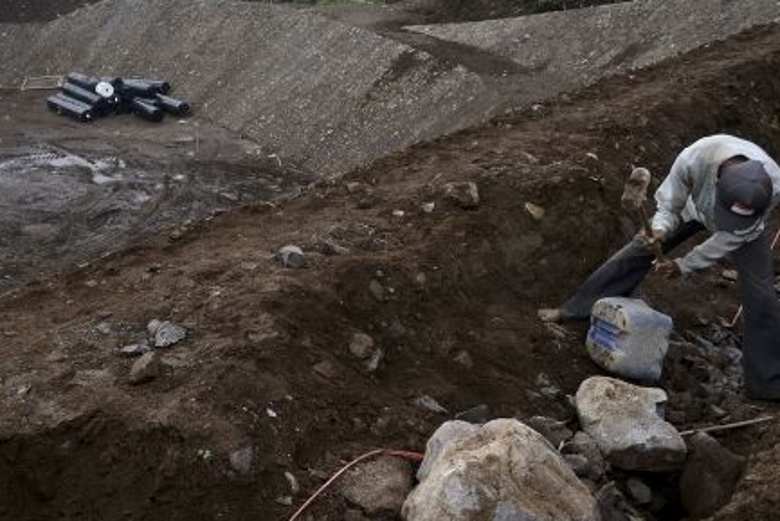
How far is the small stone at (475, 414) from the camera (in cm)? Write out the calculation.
Edge pixels: (454, 419), (489, 406)
Physical size ~ 22.2 cm
Size in pixels = sqrt((489 - 454)**2 + (419 - 406)**2) = 37 px
Focal length ~ 810 px
Distance = focal length * physical size / size in pixels = 810 * 22.2 / 37 = 486.0 cm
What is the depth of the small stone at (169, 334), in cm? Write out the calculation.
Edge pixels: (148, 333), (187, 333)
Physical size ~ 24.0 cm
Size in pixels = 187 - 148 = 39 px
Distance = focal length * physical size / size in pixels = 810 * 24.0 / 39 = 498.5 cm
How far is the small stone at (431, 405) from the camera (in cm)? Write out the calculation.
Edge pixels: (416, 397), (447, 413)
Physical size ~ 20.8 cm
Size in pixels = sqrt((447 - 416)**2 + (413 - 397)**2) = 35 px
Distance = focal length * physical size / size in pixels = 810 * 20.8 / 35 = 481.4 cm
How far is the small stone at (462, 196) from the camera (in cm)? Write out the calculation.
Edge pixels: (444, 195), (480, 195)
Physical size ~ 29.4 cm
Size in pixels = 480 - 444 = 36 px
Distance = focal length * physical size / size in pixels = 810 * 29.4 / 36 = 661.5 cm
